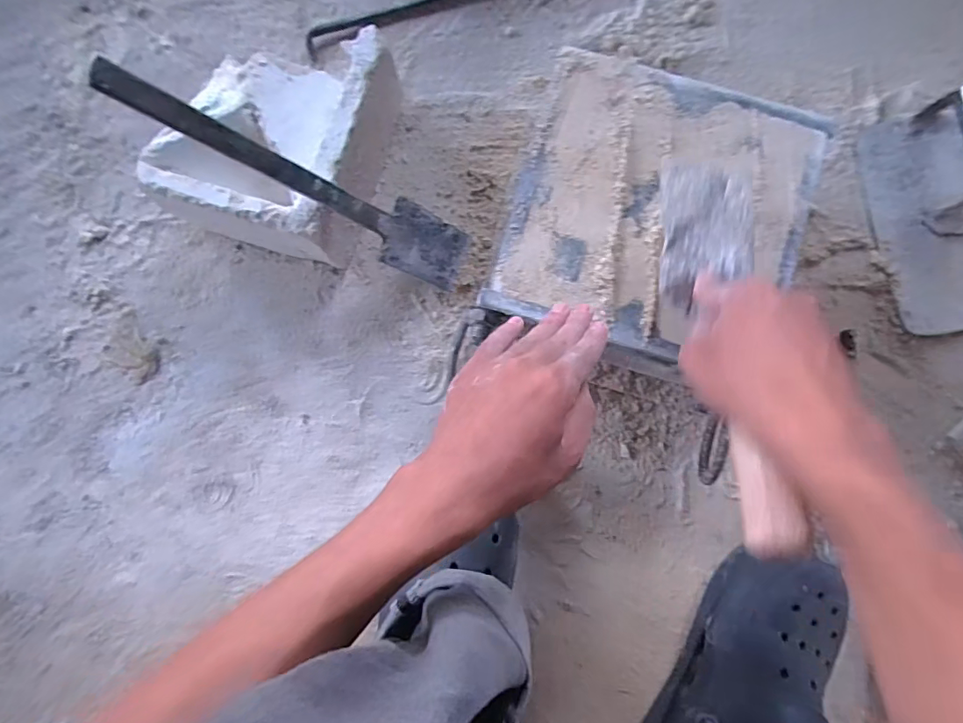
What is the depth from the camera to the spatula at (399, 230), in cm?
44.0
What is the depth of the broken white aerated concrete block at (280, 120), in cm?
50.8
